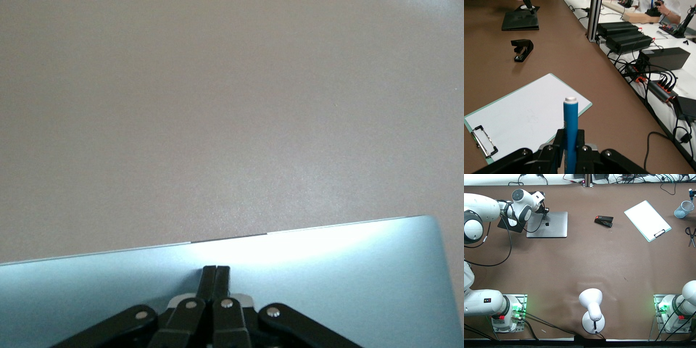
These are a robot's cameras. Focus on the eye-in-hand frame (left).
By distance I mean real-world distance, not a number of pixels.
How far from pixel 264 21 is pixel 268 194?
0.162m

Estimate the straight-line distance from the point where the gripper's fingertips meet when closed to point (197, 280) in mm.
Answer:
30

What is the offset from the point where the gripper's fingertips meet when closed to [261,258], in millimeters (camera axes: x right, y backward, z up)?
(30, -36, 4)

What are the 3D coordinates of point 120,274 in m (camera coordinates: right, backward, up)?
(-0.075, -0.183, -0.063)

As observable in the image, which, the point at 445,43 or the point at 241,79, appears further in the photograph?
the point at 445,43

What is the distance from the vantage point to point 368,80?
0.258m

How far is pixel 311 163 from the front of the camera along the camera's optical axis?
228 mm

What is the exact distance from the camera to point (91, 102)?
215mm

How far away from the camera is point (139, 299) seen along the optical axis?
180 millimetres

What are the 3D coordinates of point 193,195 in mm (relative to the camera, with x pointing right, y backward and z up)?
(-30, -208, -14)

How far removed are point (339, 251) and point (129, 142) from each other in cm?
17.7

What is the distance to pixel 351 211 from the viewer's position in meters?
0.223

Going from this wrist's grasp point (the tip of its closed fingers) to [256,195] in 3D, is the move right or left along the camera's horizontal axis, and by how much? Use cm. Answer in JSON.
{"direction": "right", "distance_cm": 2.7}

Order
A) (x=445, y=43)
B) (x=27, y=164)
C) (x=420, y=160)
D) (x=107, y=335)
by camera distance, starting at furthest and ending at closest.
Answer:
1. (x=445, y=43)
2. (x=420, y=160)
3. (x=27, y=164)
4. (x=107, y=335)

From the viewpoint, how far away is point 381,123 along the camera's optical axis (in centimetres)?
24.8

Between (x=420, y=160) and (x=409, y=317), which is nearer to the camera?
(x=409, y=317)

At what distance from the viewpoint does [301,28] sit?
0.858 feet

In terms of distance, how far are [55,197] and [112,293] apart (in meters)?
0.077

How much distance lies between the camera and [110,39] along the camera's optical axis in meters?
0.230

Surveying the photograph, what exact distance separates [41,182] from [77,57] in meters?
0.103

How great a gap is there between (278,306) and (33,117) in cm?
21.3

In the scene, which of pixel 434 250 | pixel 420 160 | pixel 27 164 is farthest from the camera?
pixel 420 160

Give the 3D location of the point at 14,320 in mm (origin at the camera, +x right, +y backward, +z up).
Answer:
(-131, -167, -86)

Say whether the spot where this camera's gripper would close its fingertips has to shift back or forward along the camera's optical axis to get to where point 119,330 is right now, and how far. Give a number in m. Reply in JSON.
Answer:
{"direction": "back", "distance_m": 0.065}

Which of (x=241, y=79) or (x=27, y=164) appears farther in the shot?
(x=241, y=79)

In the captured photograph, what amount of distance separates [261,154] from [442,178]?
162 mm

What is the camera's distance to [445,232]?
0.755 feet
